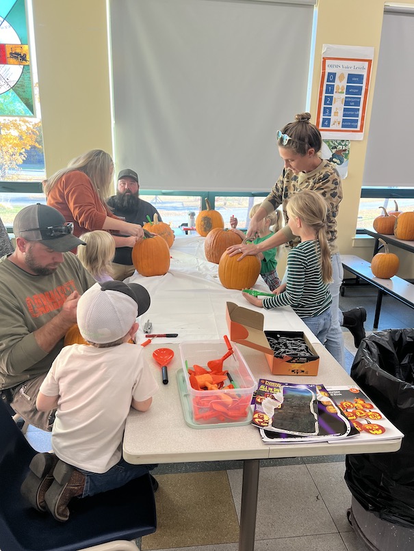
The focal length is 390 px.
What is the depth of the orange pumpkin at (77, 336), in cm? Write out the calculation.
Opposite edges: (63, 343), (88, 343)
Physical span ≈ 9.1 cm
Span in the image = 88 − 63 = 25 px
Depth = focal length × physical span ÷ span in the image = 390 × 9.1 ÷ 25 = 142.0 cm
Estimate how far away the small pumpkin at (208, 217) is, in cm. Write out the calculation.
Opposite edges: (206, 198), (206, 236)
Physical span ≈ 31.0 cm
Span in the image = 236 − 198 = 38 px
Depth = focal length × physical span ÷ span in the image = 390 × 31.0 ÷ 38 = 318.2 cm
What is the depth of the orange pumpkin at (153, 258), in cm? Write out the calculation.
Opposite edges: (153, 235), (153, 276)
Physical span ≈ 23.4 cm
Span in the image = 276 − 235 = 41 px
Depth = focal length × physical span ÷ span in the image = 390 × 23.4 ÷ 41 = 222.6 cm
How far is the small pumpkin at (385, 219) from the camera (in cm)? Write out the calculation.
Opposite edges: (383, 207), (383, 234)
Physical span ≈ 28.1 cm
Span in the image = 234 − 207 = 27 px
Depth = focal length × physical span ÷ span in the image = 390 × 28.1 ÷ 27 = 405.9 cm
